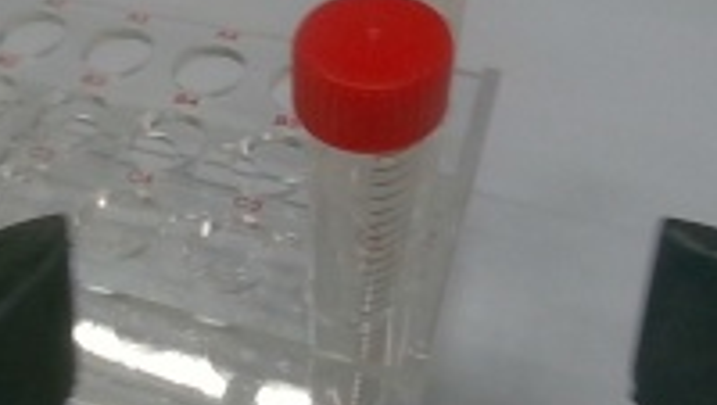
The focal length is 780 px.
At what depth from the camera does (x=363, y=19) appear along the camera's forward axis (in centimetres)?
10.1

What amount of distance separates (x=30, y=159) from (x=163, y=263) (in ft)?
0.138

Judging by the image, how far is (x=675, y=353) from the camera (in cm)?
8.7

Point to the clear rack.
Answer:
(62, 152)

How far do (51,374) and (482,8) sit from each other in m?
0.261

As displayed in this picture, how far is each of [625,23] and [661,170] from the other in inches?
2.89

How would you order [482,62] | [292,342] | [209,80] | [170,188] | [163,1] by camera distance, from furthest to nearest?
[163,1], [482,62], [209,80], [170,188], [292,342]

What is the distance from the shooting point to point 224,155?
0.163m

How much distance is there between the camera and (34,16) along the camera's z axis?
0.631 ft

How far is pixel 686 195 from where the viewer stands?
25.2 cm

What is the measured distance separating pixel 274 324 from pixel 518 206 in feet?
0.424

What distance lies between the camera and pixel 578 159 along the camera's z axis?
0.261 metres

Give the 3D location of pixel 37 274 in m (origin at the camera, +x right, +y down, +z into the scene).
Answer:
(-0.032, 0.007, 0.075)

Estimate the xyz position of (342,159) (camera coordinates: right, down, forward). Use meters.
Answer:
(-0.002, -0.006, 0.103)

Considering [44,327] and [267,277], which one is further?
[267,277]

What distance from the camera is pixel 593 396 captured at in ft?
0.681

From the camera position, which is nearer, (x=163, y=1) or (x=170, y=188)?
(x=170, y=188)

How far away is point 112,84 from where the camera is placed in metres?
0.176
